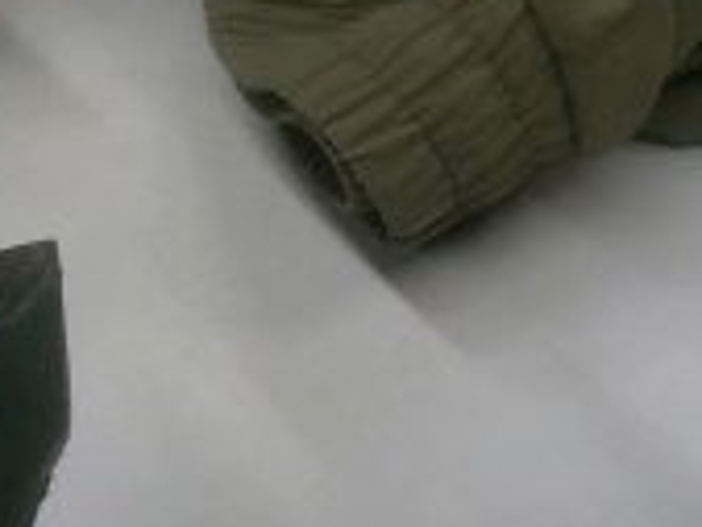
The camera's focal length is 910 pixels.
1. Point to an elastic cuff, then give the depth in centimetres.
<417, 118>, 20 centimeters
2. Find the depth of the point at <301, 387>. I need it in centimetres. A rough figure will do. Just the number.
20
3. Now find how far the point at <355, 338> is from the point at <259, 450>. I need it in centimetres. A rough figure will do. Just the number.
4
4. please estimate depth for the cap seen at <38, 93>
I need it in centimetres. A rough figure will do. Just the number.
Cap not visible
